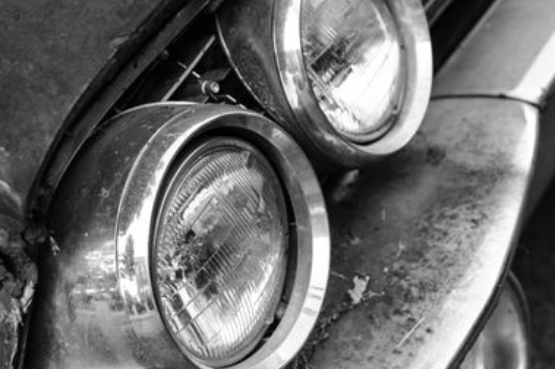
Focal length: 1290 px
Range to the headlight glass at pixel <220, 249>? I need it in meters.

0.899 m

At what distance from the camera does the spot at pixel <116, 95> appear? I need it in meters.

0.941 m

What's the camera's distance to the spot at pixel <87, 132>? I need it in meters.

0.919 m

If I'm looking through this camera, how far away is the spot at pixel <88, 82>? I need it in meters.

0.918 m

